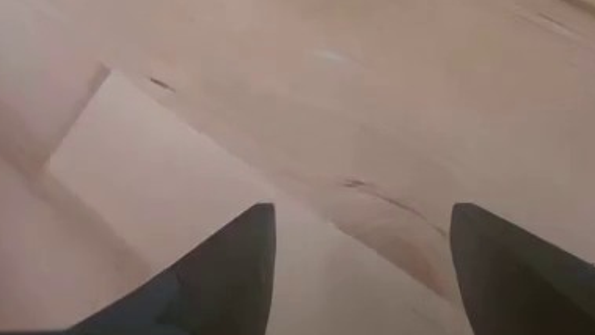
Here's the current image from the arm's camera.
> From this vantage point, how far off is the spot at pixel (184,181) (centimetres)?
16.2 centimetres.
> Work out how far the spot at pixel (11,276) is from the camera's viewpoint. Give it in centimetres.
17.2 centimetres.
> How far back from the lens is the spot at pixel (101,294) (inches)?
6.4 inches.
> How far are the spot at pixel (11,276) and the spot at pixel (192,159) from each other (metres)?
0.071 metres.
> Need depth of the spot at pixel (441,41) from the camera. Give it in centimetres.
14.8 centimetres.
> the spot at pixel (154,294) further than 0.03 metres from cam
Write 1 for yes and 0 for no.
1
